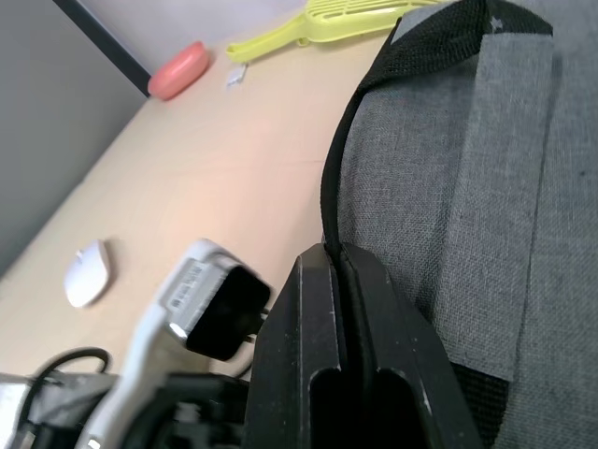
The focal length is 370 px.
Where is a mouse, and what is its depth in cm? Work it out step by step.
Location: (88, 273)
Opposite edges: (72, 304), (105, 245)
Size in pixels = √((105 − 72)² + (304 − 245)²) = 68 px
Real size ≈ 8.0 cm
Depth = focal length × real size ÷ size in pixels = 370 × 8.0 ÷ 68 = 43.5 cm
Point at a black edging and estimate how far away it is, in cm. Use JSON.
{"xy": [90, 22], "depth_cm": 91.4}
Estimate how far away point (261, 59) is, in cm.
59.7
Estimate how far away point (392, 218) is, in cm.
10.7
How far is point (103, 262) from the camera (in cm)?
43.1
